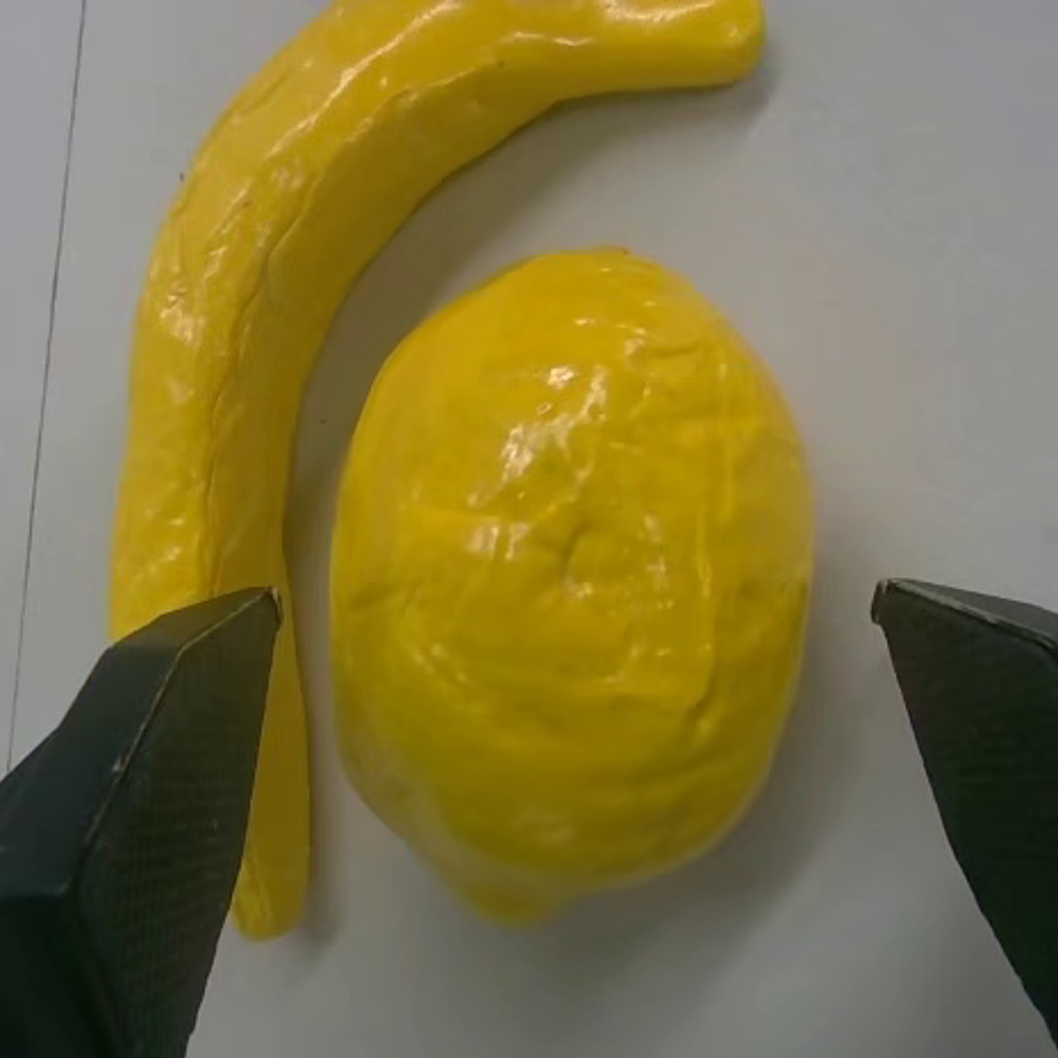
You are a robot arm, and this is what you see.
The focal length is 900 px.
Input: Please provide the camera-relative position of the banana as an (x, y, z) triple in cm, using the convention x right, y down, z forward.
Output: (-2.2, -4.5, 12.6)
Input: Where would the lemon be in the camera's coordinate system (x right, y down, z forward)? Give x, y, z in cm.
Output: (0.8, 0.3, 7.6)
